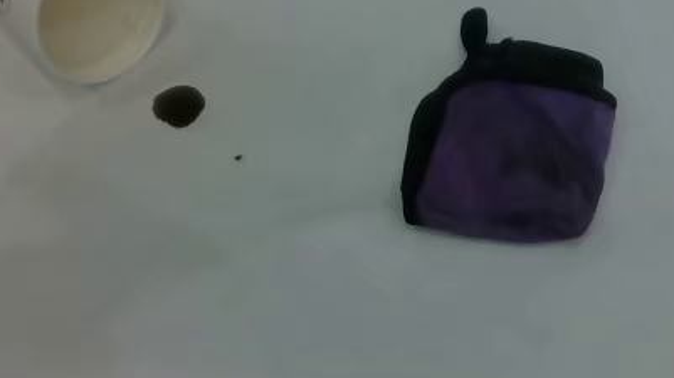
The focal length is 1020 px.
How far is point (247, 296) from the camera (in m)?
0.539
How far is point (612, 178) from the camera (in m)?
0.568
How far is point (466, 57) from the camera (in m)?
0.613
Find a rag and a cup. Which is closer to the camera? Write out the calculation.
Rag: at (511, 150), depth ≈ 56.0 cm
Cup: at (76, 4), depth ≈ 61.6 cm
Comparison: 56.0 < 61.6
Answer: rag
